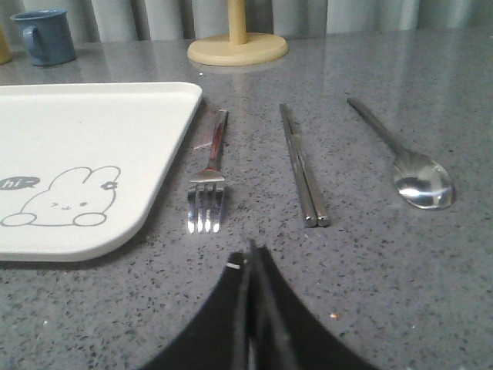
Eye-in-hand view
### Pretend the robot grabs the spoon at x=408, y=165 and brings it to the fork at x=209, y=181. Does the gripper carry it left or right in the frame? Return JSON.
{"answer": "left"}

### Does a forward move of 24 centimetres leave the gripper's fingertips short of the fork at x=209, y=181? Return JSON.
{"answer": false}

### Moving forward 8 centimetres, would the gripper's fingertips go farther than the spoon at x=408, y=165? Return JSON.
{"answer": false}

